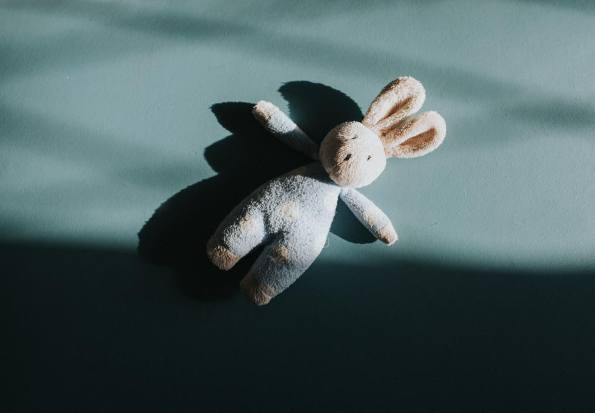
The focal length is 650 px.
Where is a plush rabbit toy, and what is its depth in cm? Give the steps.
Location: (321, 186)
Endpoints: (221, 268), (424, 93)
Span in pixels = sqrt((424 - 221)**2 + (268 - 93)**2) = 268 px
Physical span ~ 22.5 cm
Distance from the camera = focal length * physical span / span in pixels = 650 * 22.5 / 268 = 54.6 cm
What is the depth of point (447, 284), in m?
0.587
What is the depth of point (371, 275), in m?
0.585
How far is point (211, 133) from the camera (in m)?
0.583
